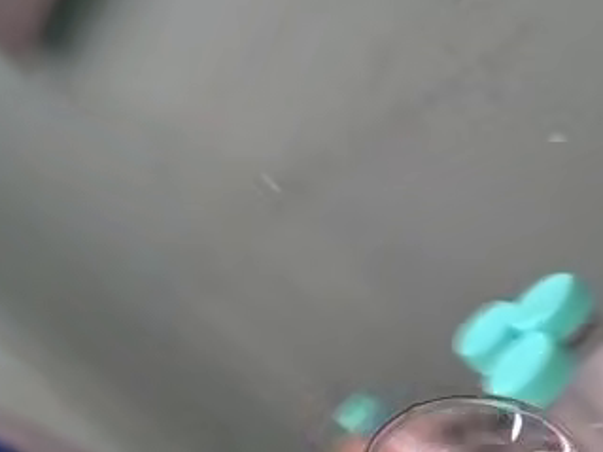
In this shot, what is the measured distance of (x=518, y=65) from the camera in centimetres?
64.5

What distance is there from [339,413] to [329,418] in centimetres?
3.2

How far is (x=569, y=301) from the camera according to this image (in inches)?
11.39

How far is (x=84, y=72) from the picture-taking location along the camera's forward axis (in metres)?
0.921

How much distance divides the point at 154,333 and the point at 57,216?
243 millimetres

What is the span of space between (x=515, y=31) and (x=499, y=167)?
14.7 cm

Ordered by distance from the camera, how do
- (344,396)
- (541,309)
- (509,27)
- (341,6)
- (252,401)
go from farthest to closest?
1. (252,401)
2. (344,396)
3. (341,6)
4. (509,27)
5. (541,309)

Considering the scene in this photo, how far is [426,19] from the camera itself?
663mm

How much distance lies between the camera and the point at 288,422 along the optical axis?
4.112 feet

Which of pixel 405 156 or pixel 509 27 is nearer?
pixel 509 27

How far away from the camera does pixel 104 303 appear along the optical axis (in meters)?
1.257

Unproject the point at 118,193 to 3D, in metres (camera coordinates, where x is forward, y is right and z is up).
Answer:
(1.049, -0.241, 0.043)

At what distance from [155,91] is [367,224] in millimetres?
285

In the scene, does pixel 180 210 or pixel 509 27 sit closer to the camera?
pixel 509 27

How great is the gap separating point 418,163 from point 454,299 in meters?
0.195

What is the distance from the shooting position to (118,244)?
3.703 ft

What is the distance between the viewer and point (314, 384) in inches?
44.81

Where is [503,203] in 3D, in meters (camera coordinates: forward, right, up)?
(0.748, 0.208, 0.024)

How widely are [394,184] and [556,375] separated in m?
0.548

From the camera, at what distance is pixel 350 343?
3.368ft

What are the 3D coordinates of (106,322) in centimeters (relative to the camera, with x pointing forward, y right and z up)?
(129.7, -31.7, -16.0)

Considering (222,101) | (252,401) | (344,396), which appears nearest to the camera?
(222,101)
